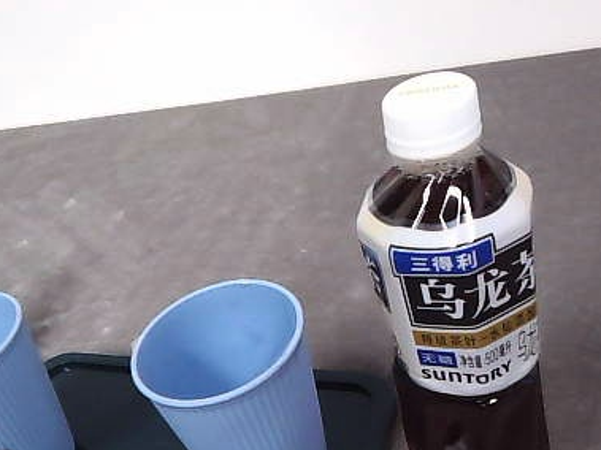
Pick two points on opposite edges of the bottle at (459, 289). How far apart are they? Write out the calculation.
True span ≈ 5.3 cm
Edges: (384, 306), (535, 273)
Span in the image = √((535 - 384)² + (306 - 273)²) = 155 px
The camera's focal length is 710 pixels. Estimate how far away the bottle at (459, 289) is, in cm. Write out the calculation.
Distance from the camera = focal length · true span / span in the image = 710 · 5.3 / 155 = 24.3 cm
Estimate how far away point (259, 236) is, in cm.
58.1
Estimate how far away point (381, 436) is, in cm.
38.5
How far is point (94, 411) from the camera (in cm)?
47.6
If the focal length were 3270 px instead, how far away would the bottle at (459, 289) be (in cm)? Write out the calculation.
Distance from the camera = focal length · true span / span in the image = 3270 · 5.3 / 155 = 111.8 cm
